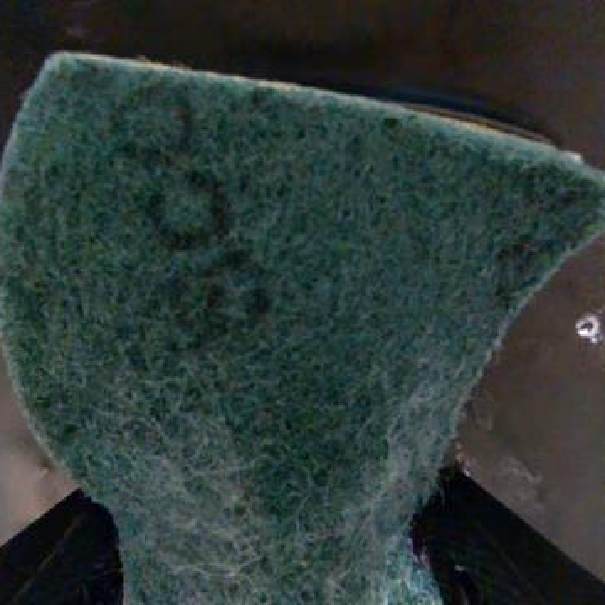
Query: the green sponge relative to the jaws, all three axes please
No need to be exact.
Result: I'd say 0.00 m right, 0.05 m up and 0.01 m back.
